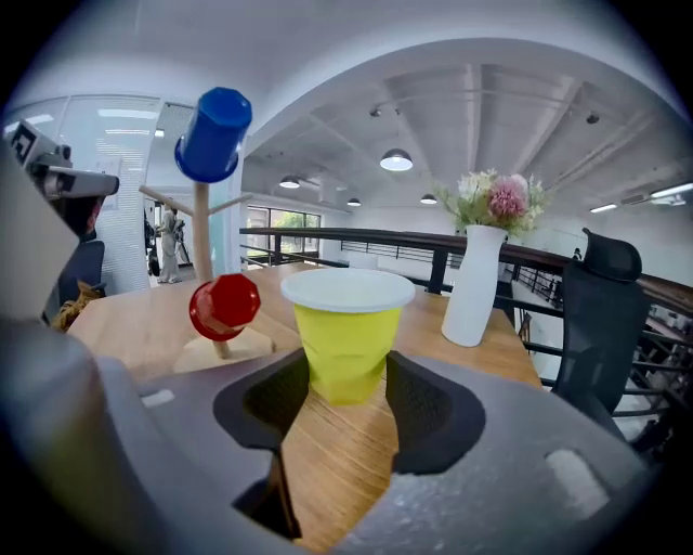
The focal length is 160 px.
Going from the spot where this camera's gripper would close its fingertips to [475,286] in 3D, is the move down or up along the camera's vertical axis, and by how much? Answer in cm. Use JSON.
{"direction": "up", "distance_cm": 2.5}

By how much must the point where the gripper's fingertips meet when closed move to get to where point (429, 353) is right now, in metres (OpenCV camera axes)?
(0.158, 0.097, 0.155)

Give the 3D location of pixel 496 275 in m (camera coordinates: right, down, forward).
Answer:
(0.283, 0.007, 0.245)

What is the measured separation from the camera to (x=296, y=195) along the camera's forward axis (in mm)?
5076

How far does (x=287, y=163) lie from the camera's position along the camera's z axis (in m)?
4.25

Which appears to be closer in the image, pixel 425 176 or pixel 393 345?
pixel 393 345

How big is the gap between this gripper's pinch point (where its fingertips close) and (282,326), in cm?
25.3

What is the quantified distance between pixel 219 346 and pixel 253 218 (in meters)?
6.16

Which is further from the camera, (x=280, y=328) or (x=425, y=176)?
(x=425, y=176)

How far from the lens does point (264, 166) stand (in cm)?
408.1

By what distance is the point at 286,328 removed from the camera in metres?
0.31

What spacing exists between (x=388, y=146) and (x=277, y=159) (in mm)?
3149

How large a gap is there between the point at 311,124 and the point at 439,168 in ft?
14.12

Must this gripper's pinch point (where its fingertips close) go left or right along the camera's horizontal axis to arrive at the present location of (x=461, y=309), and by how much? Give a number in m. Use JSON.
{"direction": "right", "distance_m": 0.231}

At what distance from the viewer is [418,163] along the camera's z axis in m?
4.35

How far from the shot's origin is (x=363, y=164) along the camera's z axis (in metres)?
4.73

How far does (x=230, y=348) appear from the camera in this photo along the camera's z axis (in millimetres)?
214

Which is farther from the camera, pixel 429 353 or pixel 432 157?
pixel 432 157

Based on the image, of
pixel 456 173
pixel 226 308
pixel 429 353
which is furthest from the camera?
pixel 456 173

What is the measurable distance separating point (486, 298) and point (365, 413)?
28.3 centimetres

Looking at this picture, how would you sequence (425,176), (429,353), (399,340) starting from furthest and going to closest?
1. (425,176)
2. (399,340)
3. (429,353)

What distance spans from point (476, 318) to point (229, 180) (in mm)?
2280

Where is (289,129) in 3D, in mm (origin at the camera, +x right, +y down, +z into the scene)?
(-1271, -3164, 2829)

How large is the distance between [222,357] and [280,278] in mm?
458

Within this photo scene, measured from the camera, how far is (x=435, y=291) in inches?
27.50

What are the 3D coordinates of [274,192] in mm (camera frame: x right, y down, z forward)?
(-2245, -2468, 4528)

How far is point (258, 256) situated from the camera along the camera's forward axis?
5.24m
